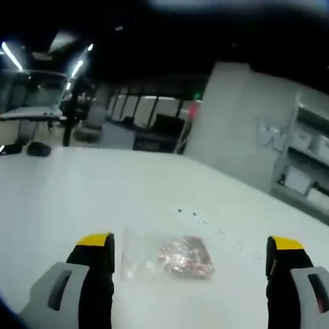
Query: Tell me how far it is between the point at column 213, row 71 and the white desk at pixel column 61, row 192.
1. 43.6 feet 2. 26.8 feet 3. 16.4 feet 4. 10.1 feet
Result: 4
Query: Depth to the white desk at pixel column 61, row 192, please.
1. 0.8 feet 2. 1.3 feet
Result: 1
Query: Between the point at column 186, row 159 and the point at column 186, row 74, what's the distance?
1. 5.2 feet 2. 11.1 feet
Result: 2
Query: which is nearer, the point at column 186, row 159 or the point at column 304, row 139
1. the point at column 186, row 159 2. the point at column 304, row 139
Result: 1
